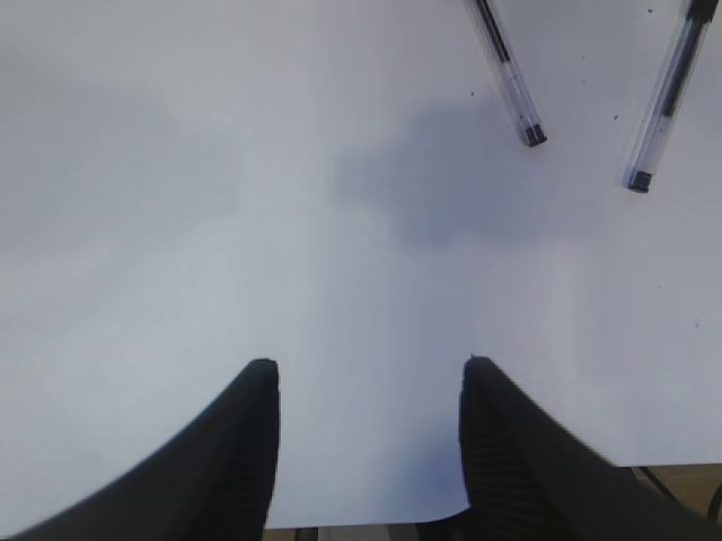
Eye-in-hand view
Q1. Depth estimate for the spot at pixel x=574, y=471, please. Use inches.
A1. about 3.0 inches

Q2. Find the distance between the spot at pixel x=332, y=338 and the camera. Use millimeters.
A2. about 257 millimeters

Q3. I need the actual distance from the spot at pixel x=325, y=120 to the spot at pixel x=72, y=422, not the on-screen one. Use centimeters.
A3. about 17.5 centimeters

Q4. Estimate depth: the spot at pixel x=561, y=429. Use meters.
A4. about 0.090 meters

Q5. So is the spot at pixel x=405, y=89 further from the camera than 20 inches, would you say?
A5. no

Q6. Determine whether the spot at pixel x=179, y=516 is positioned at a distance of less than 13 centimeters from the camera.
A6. yes

